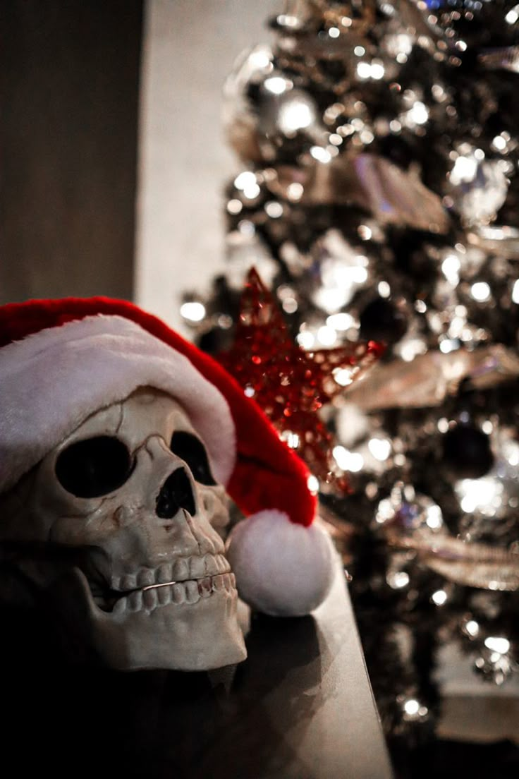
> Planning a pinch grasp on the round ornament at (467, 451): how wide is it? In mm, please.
About 59mm across.
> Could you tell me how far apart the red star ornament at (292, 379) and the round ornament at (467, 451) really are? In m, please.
Best guess: 0.343m.
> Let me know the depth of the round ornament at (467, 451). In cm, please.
I'd say 104.6cm.
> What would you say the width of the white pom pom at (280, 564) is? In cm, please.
Looks like 6.9cm.
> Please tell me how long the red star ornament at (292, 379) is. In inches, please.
Roughly 7.4in at its longest.
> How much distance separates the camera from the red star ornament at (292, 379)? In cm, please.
77.4cm, roughly.
